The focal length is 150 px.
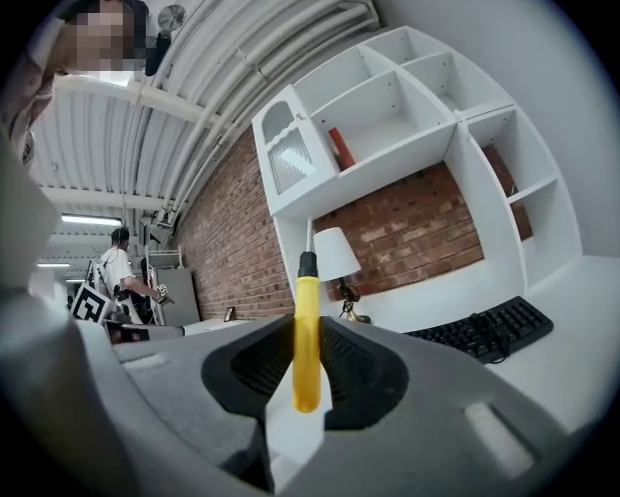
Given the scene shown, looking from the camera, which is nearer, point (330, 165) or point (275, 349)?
point (275, 349)

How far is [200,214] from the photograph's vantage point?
180.3 cm

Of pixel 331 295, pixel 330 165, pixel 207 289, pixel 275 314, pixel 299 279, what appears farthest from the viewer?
pixel 207 289

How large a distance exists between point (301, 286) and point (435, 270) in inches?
27.15

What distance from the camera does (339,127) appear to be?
22.24 inches

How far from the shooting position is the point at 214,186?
5.148ft

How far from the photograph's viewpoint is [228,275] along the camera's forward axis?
54.10 inches

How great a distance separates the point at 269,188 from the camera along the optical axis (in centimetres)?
58.7

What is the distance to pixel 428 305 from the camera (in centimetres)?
47.9

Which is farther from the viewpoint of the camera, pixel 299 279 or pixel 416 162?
pixel 416 162

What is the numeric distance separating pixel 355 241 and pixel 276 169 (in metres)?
0.49

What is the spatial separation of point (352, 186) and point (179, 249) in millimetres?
3058

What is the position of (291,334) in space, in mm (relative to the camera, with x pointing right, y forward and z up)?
(-14, 104, -64)

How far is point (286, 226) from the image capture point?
24.66 inches

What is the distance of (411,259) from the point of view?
0.59 metres

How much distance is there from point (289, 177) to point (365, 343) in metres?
0.58

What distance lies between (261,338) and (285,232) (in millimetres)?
549

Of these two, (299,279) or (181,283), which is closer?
(299,279)

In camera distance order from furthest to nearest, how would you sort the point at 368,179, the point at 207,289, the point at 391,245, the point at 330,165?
1. the point at 207,289
2. the point at 391,245
3. the point at 368,179
4. the point at 330,165

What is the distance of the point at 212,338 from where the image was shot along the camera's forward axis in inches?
2.47

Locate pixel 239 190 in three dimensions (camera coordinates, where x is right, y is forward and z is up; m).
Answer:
(-0.653, 1.259, 0.532)

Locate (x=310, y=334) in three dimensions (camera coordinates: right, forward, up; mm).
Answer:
(0, 106, -65)

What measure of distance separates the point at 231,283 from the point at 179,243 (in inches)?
90.46
